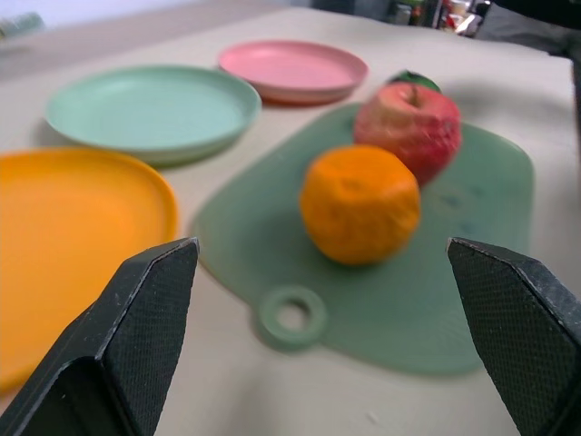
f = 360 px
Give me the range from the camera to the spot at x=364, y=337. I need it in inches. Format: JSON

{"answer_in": 7.1}

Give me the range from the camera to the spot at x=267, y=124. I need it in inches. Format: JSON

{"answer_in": 14.1}

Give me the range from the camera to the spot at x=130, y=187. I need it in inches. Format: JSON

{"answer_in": 10.1}

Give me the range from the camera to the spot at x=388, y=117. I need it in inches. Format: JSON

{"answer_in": 9.5}

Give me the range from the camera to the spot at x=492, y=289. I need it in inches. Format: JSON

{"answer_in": 3.1}

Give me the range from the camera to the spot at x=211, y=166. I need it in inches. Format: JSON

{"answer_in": 11.7}

